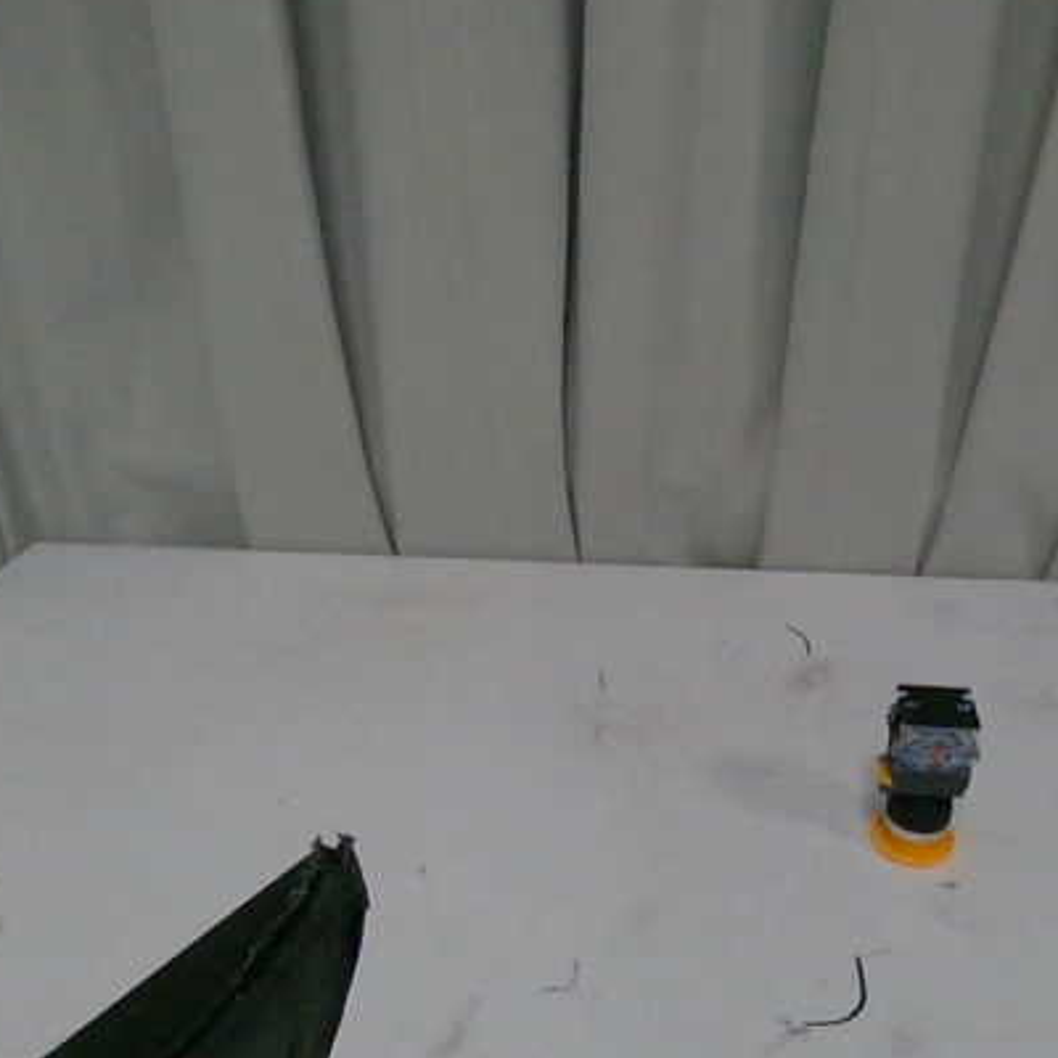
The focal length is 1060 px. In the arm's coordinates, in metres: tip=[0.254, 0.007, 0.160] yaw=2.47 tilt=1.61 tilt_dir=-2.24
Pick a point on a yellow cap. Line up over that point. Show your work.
Yellow cap: pixel (935, 850)
Spot straight below the gripper: below the image
Gap right in the image ≈ 0.115 m
Gap up in the image ≈ 0.289 m
Image right, in the arm's axes = (cos(yaw), sin(yaw)) = (cos(2.47), sin(2.47)) = (-0.783, 0.622)
Image up, in the arm's axes = (-sin(yaw), cos(yaw)) = (-0.622, -0.783)
Move = gap right × image right + gap up × image up = 0.115 × (-0.783, 0.622) + 0.289 × (-0.622, -0.783) = (-0.270, -0.155) m
Target = tip + move = (0.254, 0.007) + (-0.270, -0.155) = (-0.016, -0.148) m
Length of the move = √((-0.270)² + (-0.155)²) = 0.311 m
Lined up already (within 0.02 m)? 0.311 ≥ 0.02, so no
